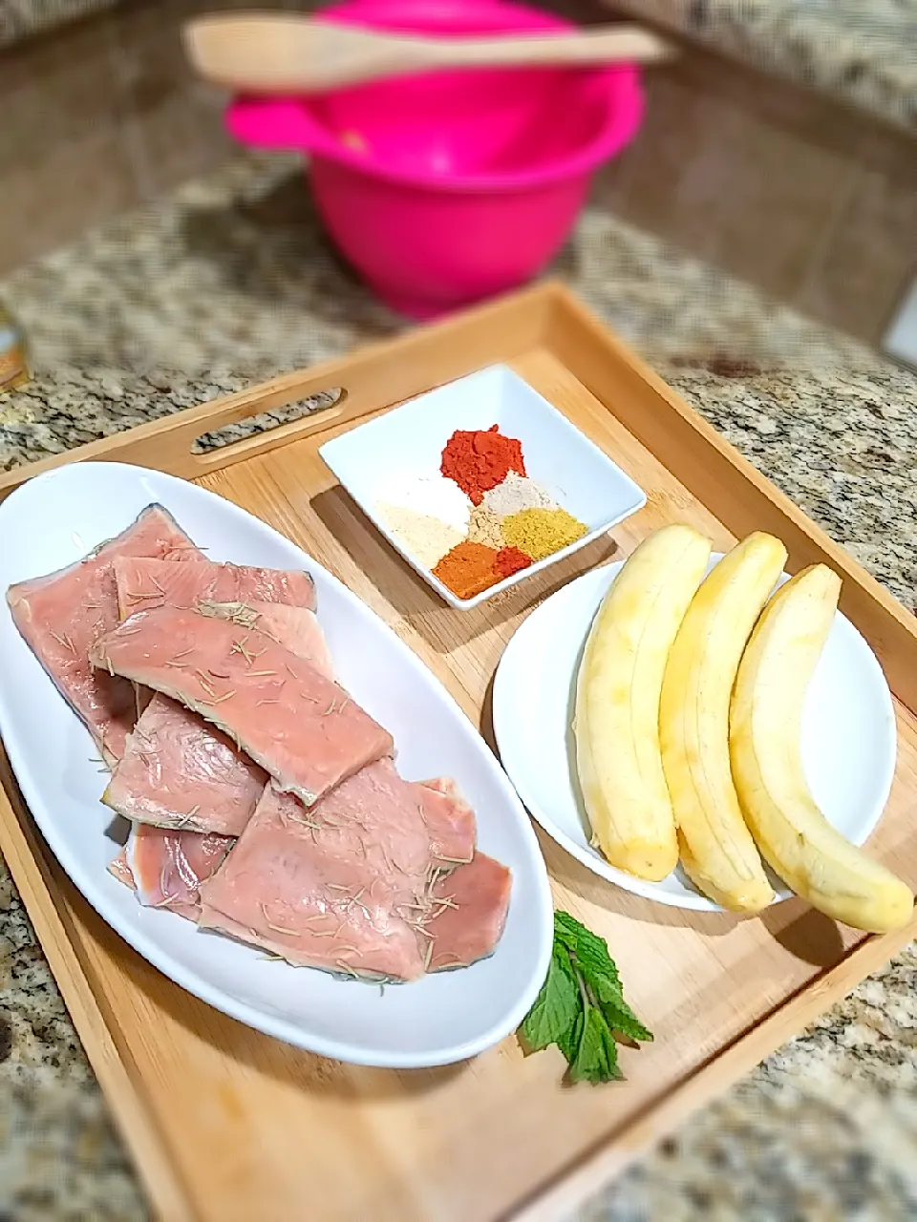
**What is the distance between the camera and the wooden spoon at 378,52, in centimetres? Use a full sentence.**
Along the camera's viewing axis, the wooden spoon at 378,52 is 99.4 cm out.

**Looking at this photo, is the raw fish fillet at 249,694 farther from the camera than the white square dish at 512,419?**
No.

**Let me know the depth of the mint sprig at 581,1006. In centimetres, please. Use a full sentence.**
Measured from the camera, the mint sprig at 581,1006 is 65.4 cm away.

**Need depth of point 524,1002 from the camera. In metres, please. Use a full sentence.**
The camera sees point 524,1002 at a depth of 0.630 m.

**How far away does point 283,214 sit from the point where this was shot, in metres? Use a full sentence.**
In camera coordinates, point 283,214 has a depth of 1.247 m.

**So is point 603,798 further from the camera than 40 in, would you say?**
No.

